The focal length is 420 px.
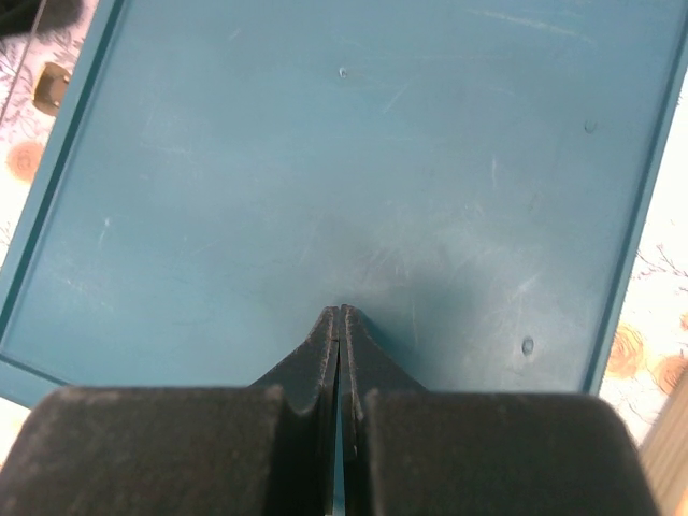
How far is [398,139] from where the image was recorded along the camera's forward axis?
157 mm

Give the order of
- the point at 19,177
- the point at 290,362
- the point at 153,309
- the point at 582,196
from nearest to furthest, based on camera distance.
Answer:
the point at 290,362, the point at 582,196, the point at 153,309, the point at 19,177

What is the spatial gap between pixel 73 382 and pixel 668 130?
0.240 meters

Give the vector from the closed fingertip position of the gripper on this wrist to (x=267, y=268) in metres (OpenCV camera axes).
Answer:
(-0.028, -0.017, 0.012)

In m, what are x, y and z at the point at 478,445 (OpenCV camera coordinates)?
(0.010, 0.013, 0.031)

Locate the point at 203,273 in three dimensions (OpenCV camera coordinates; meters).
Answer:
(-0.055, 0.004, 0.164)

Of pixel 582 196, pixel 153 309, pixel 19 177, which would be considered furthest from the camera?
pixel 19 177

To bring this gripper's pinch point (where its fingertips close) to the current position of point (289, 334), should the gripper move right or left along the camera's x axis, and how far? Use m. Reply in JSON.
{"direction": "left", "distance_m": 0.019}

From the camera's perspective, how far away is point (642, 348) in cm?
28.0

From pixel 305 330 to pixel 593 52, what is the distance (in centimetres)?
14.4

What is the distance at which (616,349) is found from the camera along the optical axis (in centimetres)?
28.3

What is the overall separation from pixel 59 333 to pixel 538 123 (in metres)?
0.203

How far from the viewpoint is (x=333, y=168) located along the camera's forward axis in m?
0.160

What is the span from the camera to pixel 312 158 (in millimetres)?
162

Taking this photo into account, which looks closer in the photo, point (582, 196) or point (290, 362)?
point (290, 362)

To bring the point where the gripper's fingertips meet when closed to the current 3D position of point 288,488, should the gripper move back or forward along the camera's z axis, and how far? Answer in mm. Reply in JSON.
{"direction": "back", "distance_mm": 105}

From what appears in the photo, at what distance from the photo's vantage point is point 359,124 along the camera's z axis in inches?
6.28

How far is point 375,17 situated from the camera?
0.163 metres

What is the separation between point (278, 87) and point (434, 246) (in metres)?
0.087

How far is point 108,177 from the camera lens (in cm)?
17.4

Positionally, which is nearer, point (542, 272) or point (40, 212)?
point (542, 272)

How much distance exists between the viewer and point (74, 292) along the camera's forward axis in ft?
0.565

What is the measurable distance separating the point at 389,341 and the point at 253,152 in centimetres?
9.0

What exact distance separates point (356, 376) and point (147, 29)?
0.579 feet

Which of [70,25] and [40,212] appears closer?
[40,212]

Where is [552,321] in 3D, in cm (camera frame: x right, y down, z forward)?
(7.1, 2.0, 14.3)

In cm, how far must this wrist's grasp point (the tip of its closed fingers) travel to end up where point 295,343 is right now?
2.2
